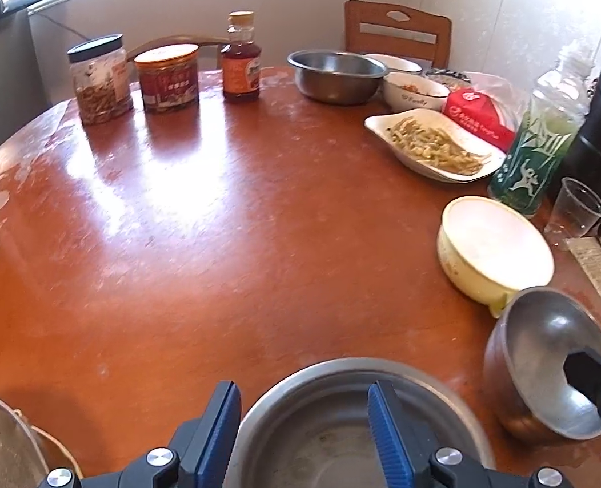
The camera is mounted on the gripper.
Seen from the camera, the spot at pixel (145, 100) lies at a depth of 0.488 meters.
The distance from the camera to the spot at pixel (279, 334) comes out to 0.243 meters.
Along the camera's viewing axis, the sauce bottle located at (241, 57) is 0.472 meters out.
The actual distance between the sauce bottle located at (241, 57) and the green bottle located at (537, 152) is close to 0.417 meters.
